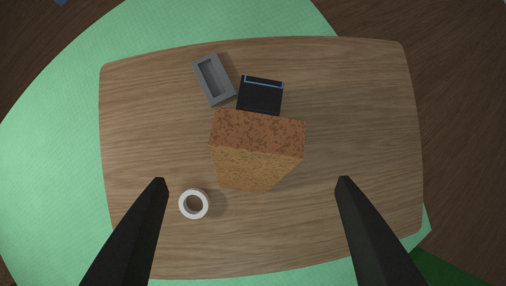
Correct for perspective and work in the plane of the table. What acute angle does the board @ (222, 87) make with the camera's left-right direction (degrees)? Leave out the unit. 64
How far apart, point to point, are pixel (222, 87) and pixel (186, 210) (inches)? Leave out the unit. 8.1
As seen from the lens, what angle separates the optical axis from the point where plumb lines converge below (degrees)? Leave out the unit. 3
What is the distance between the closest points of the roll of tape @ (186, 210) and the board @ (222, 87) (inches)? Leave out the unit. 5.2
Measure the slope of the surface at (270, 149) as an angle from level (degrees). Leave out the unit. 19
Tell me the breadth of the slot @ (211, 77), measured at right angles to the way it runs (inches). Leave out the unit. 0.9
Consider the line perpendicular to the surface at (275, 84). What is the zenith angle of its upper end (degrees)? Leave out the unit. 0
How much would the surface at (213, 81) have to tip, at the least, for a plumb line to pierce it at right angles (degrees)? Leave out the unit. 0
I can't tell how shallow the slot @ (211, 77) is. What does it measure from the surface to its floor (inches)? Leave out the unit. 0.4
